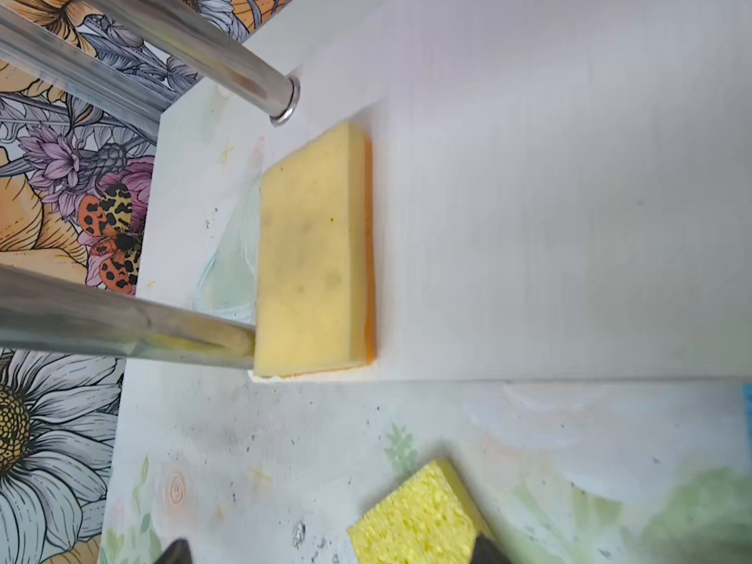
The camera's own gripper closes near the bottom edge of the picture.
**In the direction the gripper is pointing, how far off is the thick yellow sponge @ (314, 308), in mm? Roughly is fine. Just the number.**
121

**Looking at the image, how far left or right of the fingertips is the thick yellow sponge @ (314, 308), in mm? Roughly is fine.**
left: 10

